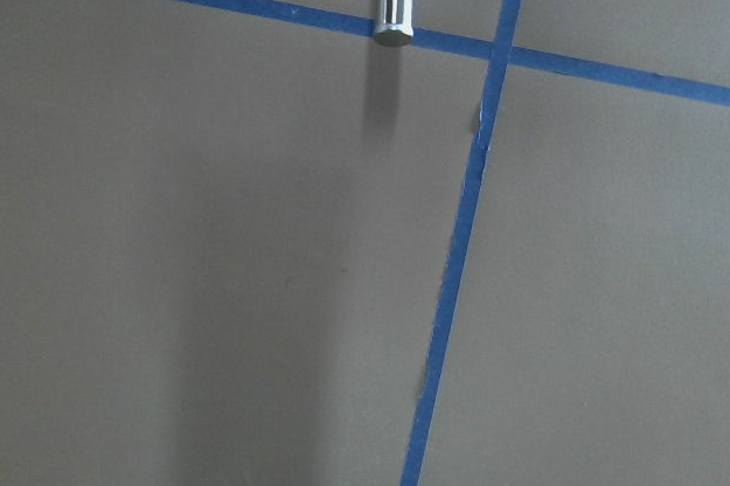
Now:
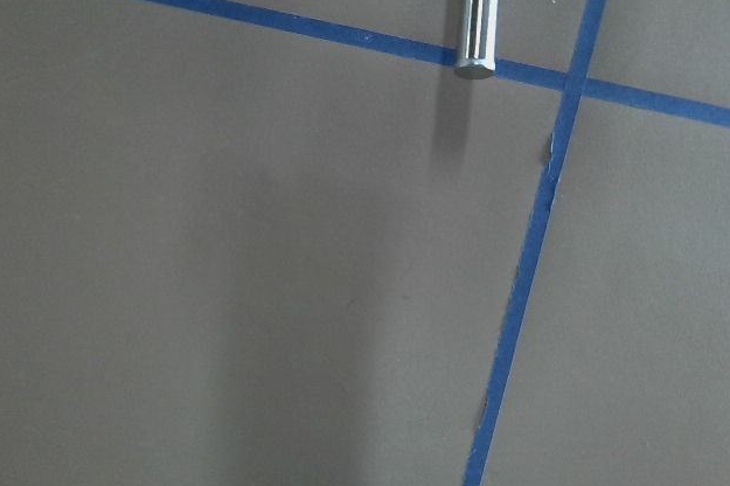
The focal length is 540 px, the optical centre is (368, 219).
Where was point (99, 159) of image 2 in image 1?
[26, 143]
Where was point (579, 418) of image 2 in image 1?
[518, 383]
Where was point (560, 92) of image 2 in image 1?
[486, 61]
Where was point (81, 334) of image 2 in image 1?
[14, 324]
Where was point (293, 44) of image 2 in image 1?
[220, 21]
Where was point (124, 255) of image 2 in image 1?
[56, 240]
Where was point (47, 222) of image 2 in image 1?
out of view
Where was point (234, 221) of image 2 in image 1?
[167, 201]
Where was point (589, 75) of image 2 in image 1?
[514, 43]
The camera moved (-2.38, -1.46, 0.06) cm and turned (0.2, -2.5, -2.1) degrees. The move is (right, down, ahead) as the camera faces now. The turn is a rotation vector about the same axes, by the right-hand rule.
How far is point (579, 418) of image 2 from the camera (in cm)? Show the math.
In image 1: (518, 383)
Lens distortion: small
Without the rotation = (518, 383) rotated by (-0.2, 2.5, 2.1) degrees = (538, 393)
Disparity in x = 538 - 579 = -41 px
Pixels from centre = 538 - 368 = 170 px
Depth = (focal length * move right - pixels from centre * move ahead) / disparity = (540 * (-2.38) - 170 * 0.06) / (-41) = (-1285.2 - 10.2) / (-41) = -1295.4 / (-41) = 31.6 cm
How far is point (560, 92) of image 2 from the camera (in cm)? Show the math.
In image 1: (486, 61)
Lens distortion: small
Without the rotation = (486, 61) rotated by (-0.2, 2.5, 2.1) degrees = (517, 66)
Disparity in x = 517 - 560 = -43 px
Pixels from centre = 517 - 368 = 149 px
Depth = (focal length * move right - pixels from centre * move ahead) / disparity = (540 * (-2.38) - 149 * 0.06) / (-43) = (-1285.2 - 8.94) / (-43) = -1294.14 / (-43) = 30.1 cm
